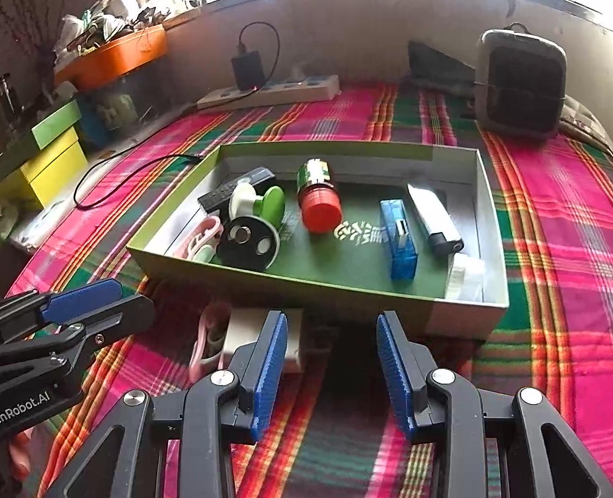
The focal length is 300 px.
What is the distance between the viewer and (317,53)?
0.47 metres

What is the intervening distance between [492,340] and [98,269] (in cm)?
32.1

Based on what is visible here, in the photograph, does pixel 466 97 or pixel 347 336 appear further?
pixel 466 97

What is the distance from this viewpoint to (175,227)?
238 mm

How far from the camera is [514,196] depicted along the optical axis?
21.0 cm

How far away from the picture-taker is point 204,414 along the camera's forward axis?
65mm

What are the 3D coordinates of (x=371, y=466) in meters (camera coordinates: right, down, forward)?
(0.027, 0.099, 0.108)

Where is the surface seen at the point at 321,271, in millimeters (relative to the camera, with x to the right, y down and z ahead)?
(9, 14, 192)

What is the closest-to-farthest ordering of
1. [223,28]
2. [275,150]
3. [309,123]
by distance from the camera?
[275,150]
[309,123]
[223,28]

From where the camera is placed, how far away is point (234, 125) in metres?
0.41

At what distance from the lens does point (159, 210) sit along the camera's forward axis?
0.22 m

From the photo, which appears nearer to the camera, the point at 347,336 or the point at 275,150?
the point at 347,336

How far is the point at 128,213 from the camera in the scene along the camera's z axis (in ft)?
0.97

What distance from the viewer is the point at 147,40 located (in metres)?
0.44

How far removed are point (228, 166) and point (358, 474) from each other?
0.29 metres

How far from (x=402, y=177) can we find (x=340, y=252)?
0.10 meters

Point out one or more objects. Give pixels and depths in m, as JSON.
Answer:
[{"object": "blue stick", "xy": [397, 239], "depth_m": 0.165}, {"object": "pink clip", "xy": [207, 342], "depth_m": 0.155}, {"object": "red-capped bottle", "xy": [319, 200], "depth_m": 0.196}, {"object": "green box", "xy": [312, 283], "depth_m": 0.142}, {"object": "silver lighter", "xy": [434, 220], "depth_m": 0.190}, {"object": "white block", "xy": [246, 332], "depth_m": 0.148}]

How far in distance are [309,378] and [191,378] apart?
6.3cm
